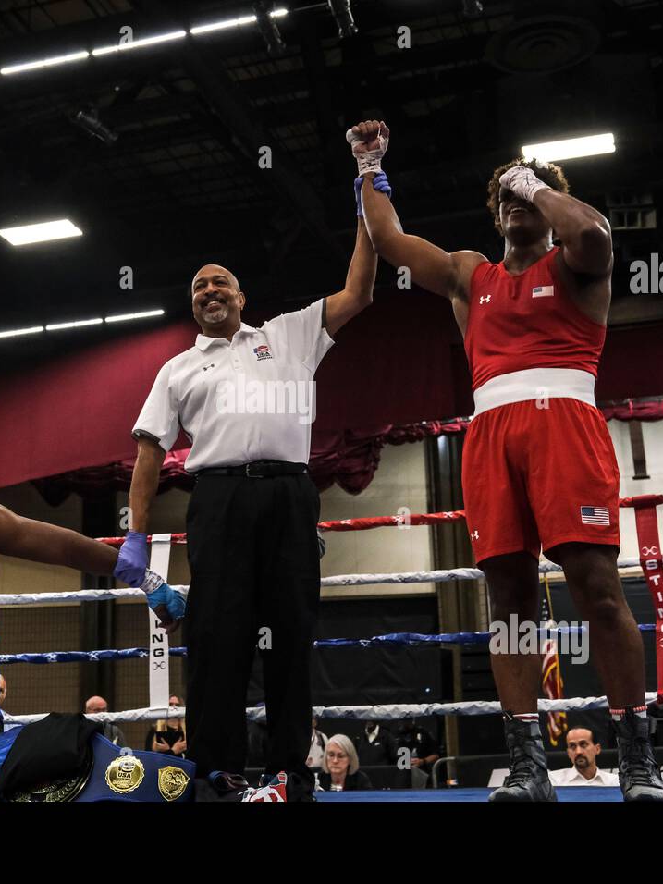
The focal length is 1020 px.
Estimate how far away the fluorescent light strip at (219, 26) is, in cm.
488.7
